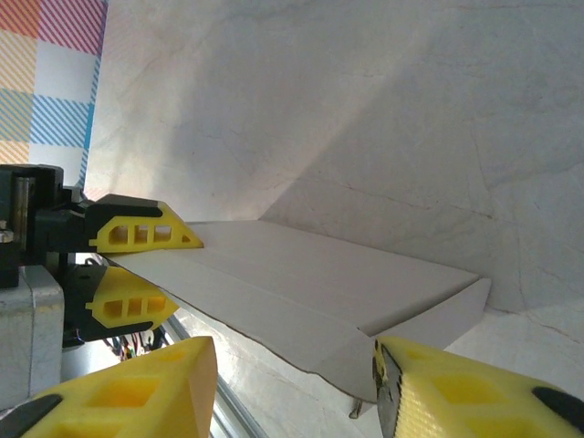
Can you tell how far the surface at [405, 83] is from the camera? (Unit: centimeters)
23.5 cm.
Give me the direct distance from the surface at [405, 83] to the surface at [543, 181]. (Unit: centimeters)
Close to 10.2 cm.
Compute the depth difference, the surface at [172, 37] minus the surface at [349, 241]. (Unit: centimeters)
My estimate is 16.1 cm.
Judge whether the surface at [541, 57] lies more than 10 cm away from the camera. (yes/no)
Yes
